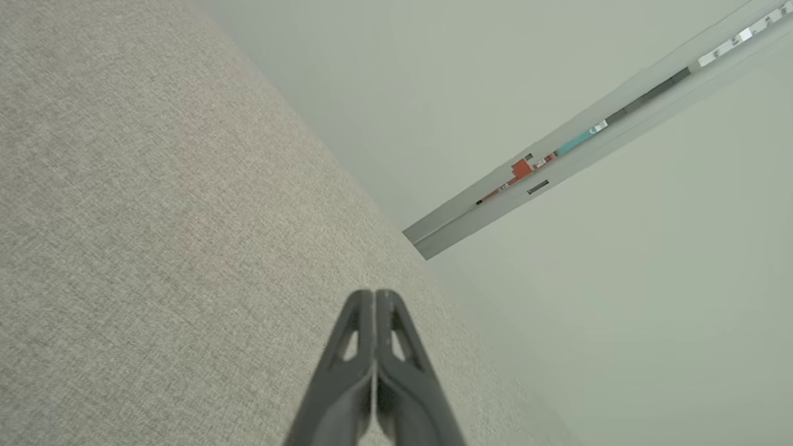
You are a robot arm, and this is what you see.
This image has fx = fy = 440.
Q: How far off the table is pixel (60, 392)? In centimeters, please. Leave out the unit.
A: 0.0
